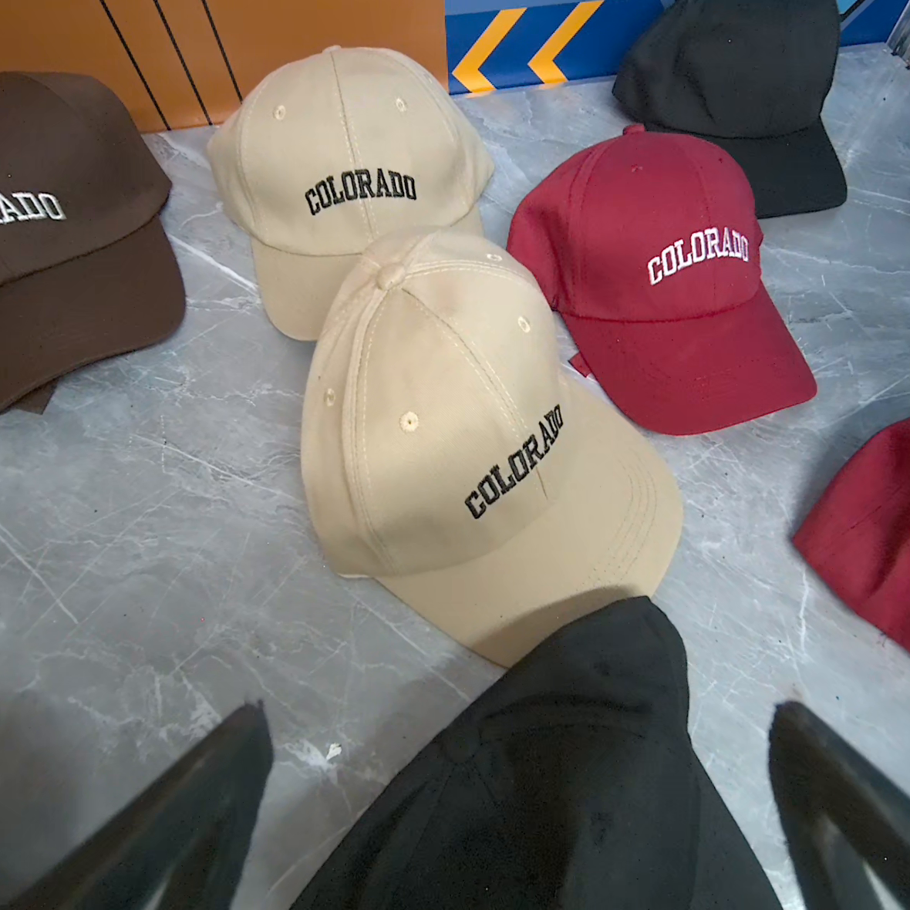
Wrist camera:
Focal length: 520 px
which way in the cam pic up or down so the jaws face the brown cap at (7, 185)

Up from the camera's view.

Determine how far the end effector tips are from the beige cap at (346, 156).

36.7 cm.

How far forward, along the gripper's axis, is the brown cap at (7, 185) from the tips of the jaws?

28.9 cm along the approach axis.

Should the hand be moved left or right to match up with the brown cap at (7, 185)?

Looks like left.

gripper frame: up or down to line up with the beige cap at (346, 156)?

It's up in the gripper's frame.

